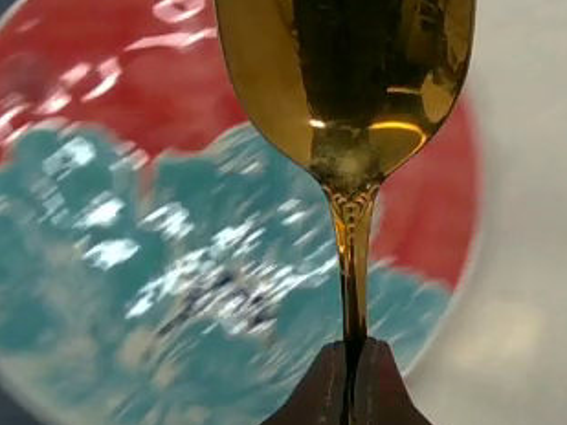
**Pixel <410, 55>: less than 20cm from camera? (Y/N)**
Y

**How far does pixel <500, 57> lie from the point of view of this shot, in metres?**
about 0.290m

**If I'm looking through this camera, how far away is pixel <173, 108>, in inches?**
about 12.3in

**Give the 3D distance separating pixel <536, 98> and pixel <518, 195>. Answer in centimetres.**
about 4.0cm

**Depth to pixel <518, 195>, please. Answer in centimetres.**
about 28.1cm

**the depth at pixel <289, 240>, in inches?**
about 11.6in

